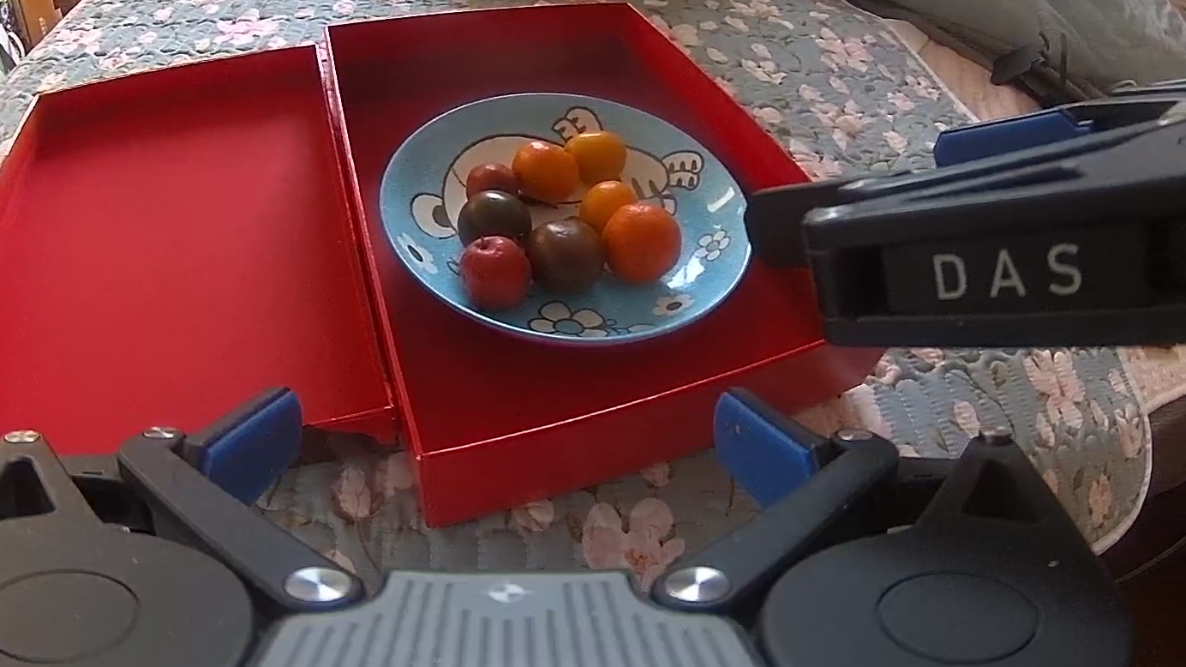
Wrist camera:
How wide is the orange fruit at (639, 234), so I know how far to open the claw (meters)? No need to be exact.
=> 0.04
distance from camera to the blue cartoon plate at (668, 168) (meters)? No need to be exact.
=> 0.39
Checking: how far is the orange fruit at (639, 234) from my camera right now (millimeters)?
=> 316
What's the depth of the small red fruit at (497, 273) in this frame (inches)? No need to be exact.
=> 12
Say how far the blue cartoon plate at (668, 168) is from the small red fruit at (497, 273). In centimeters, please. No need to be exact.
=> 16
